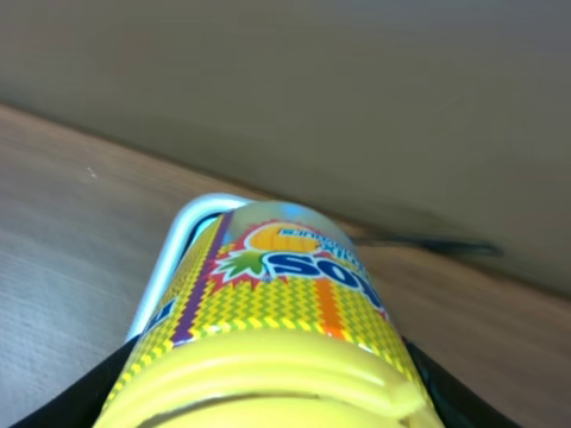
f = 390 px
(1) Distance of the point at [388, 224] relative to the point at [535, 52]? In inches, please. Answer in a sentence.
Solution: As the crow flies, the point at [535, 52] to the point at [388, 224] is 5.9 inches.
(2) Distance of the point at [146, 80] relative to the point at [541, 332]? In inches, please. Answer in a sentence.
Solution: As the crow flies, the point at [541, 332] to the point at [146, 80] is 12.3 inches.
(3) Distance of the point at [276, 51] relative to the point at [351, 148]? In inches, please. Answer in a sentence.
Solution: As the crow flies, the point at [351, 148] to the point at [276, 51] is 3.0 inches.
